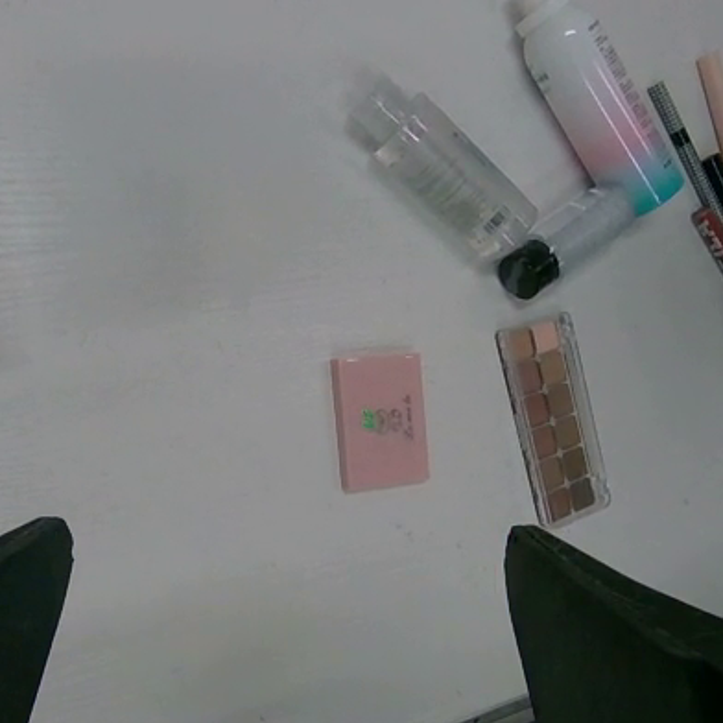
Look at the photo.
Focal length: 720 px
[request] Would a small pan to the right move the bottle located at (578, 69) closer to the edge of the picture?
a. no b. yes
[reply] a
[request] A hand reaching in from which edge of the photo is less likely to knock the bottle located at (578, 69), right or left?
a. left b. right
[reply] a
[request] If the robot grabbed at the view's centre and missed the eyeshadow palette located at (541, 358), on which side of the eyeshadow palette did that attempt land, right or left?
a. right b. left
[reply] b
